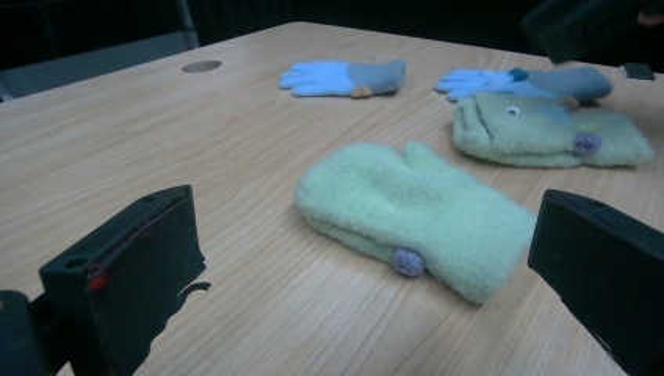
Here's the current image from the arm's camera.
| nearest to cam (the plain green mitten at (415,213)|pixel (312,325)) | pixel (312,325) |
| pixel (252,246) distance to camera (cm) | 17.8 |
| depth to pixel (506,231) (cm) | 15.3 |
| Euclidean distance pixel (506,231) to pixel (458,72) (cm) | 23.8 |
